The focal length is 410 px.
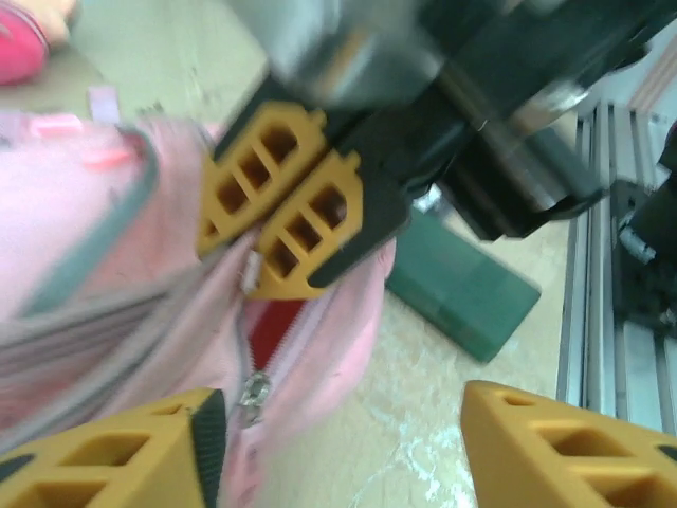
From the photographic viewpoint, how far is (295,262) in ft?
0.428

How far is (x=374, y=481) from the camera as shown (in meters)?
0.224

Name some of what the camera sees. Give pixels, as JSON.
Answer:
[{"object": "bag", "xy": [74, 243]}]

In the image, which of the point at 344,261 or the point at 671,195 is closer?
the point at 344,261

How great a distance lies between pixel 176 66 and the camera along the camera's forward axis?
0.500 metres

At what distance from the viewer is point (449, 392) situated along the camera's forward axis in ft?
0.865

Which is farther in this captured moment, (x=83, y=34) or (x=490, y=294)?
(x=83, y=34)

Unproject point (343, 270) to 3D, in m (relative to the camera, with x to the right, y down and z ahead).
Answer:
(0.002, 0.005, 0.113)

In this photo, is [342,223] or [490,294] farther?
[490,294]

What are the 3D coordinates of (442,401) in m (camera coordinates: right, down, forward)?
(0.068, 0.095, 0.259)

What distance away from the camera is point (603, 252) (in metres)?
0.371

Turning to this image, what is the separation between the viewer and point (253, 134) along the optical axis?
0.376 feet

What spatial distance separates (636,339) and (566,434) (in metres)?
0.309

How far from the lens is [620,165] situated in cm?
48.1

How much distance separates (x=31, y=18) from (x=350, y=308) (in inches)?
18.90

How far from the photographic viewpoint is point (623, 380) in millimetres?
287

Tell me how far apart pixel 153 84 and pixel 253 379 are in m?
0.444

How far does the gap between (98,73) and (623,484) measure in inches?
22.29
